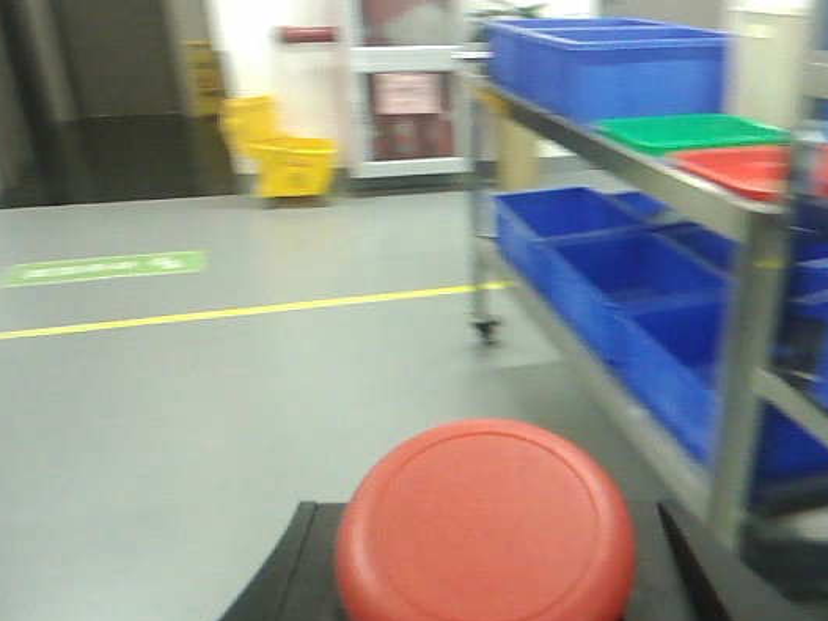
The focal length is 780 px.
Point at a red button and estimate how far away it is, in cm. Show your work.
Pixel: (486, 549)
Opposite edges: (337, 557), (633, 557)
Size in the image = 633 - 337 = 296 px
True size: about 3.6 cm
Distance = focal length * true size / size in the image = 780 * 3.6 / 296 = 9.5 cm
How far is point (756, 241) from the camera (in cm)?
103.4
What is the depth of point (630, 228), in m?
2.012
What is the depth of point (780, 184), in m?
0.988
